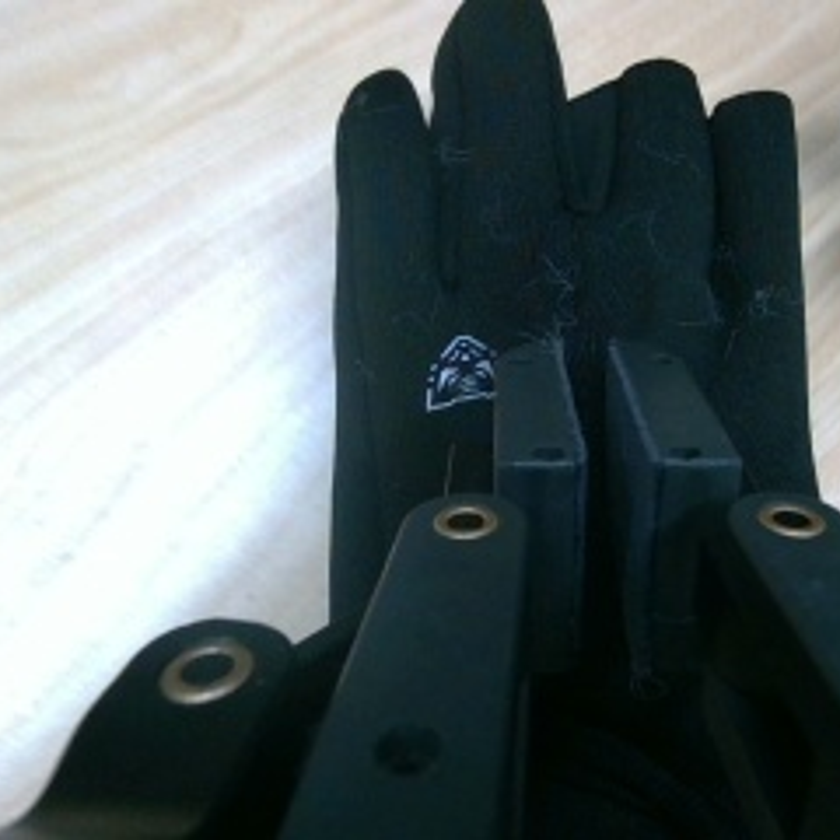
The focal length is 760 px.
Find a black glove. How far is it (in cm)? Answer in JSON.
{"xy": [561, 194], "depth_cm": 13.8}
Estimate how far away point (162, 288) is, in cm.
17.9
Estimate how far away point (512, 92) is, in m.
0.142
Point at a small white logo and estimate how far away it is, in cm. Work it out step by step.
Position in the image: (460, 372)
Edge pixels: (457, 403), (463, 336)
Apparent span = √((463 - 457)² + (403 - 336)²) = 67 px
Physical span ≈ 1.2 cm
Depth = focal length × physical span / apparent span = 760 × 1.2 / 67 = 13.6 cm
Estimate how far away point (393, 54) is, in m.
0.221
